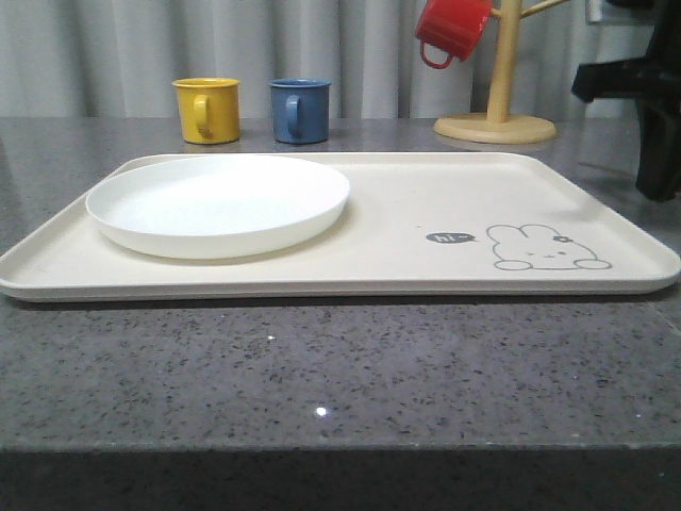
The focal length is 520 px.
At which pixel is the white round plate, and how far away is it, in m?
(133, 205), 0.403 m
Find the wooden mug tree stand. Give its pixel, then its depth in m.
(497, 125), 0.665 m
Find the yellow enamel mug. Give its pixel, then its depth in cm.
(208, 105), 58.6 cm
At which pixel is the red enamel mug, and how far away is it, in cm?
(453, 27), 60.9 cm
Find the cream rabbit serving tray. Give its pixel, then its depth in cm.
(580, 240), 34.6 cm
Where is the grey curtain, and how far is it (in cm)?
(61, 60), 74.7 cm
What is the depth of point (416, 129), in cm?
80.0
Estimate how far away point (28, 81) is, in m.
0.751
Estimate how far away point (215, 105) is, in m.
0.593
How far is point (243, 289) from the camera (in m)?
0.264
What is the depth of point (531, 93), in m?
0.784
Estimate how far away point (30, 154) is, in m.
0.787
